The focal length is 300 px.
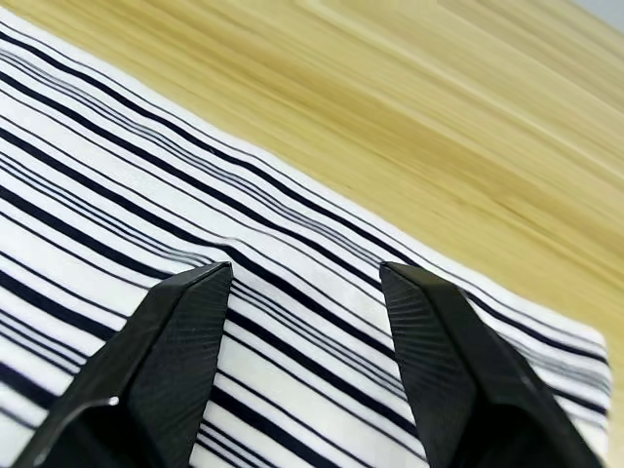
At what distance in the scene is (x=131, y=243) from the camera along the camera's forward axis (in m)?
0.10

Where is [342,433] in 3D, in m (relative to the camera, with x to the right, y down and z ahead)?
(0.009, 0.054, 0.088)

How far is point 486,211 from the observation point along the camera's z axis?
6.27 inches

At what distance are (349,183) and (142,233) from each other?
0.09 m

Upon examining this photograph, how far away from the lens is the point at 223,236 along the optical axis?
11.3 cm

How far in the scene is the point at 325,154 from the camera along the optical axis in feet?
0.49

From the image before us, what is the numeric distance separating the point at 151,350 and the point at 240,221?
68 millimetres

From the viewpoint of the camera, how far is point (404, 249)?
0.13 m

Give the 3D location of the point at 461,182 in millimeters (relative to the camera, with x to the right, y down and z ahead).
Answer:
(85, -38, 167)

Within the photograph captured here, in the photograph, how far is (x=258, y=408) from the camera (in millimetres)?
86

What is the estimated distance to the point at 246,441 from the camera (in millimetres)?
81

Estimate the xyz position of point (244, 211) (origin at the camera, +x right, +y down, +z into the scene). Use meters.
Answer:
(-0.027, -0.016, 0.120)

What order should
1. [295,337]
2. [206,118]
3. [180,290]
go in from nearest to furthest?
1. [180,290]
2. [295,337]
3. [206,118]

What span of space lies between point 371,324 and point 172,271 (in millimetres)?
73

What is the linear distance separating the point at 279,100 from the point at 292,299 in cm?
11.4

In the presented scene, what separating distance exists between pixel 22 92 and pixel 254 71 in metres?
0.11

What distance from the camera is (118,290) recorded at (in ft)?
0.31

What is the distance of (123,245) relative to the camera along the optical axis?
102 millimetres

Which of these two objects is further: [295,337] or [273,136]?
[273,136]

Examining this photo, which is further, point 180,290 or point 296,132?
point 296,132

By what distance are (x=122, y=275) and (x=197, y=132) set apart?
2.91 inches

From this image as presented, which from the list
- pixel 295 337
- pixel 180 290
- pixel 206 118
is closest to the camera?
pixel 180 290

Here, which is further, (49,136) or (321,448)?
(49,136)
